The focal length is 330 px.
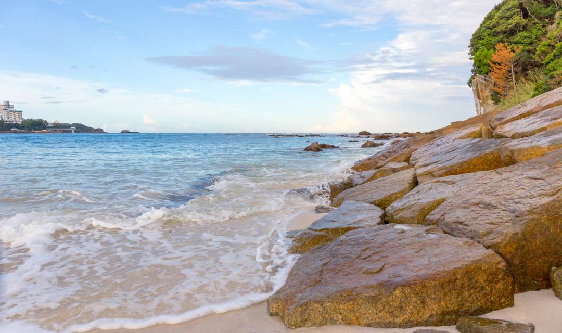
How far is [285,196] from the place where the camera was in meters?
11.4

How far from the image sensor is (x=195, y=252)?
6059 millimetres

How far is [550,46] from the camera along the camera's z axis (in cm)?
2617

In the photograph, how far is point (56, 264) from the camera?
5609 mm

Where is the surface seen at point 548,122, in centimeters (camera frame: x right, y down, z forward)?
(566, -93, 692)

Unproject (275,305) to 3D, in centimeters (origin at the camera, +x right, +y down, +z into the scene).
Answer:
(-7, 162, 381)

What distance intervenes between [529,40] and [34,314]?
41517mm

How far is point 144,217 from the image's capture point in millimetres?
8250

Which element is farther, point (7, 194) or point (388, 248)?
point (7, 194)

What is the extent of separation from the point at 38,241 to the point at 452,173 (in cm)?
871

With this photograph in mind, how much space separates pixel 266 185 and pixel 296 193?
2.40m

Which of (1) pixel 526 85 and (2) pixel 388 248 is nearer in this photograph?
(2) pixel 388 248

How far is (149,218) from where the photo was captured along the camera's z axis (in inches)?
324

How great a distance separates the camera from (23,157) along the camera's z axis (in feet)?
81.0

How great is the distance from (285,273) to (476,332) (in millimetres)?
2673

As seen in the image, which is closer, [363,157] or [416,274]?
[416,274]

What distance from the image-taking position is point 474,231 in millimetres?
3910

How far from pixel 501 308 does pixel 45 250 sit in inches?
287

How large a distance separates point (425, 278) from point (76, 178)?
15688mm

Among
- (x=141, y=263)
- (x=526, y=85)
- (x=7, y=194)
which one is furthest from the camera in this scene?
(x=526, y=85)

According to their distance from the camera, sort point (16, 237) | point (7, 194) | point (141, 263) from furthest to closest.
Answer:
point (7, 194) > point (16, 237) > point (141, 263)

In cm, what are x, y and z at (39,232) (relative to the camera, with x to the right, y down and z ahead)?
(-516, 141, 700)

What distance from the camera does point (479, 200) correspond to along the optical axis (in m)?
4.43
